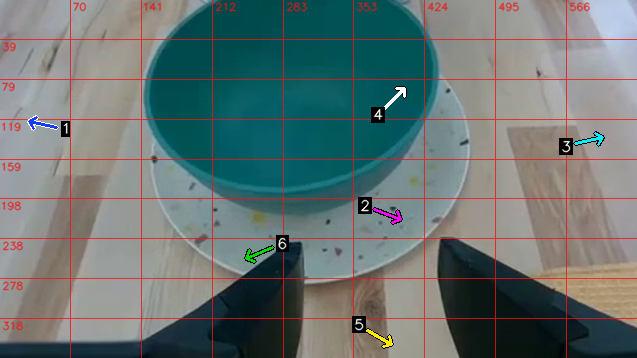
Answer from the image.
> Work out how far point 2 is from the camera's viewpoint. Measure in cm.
24.4 cm
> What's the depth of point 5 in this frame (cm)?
21.2 cm
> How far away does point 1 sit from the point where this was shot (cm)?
31.0 cm
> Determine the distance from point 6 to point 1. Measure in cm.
20.3 cm
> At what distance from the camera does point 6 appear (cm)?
23.6 cm
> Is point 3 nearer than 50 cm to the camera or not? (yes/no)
yes
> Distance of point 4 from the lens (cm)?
23.9 cm
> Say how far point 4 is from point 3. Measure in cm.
14.3 cm
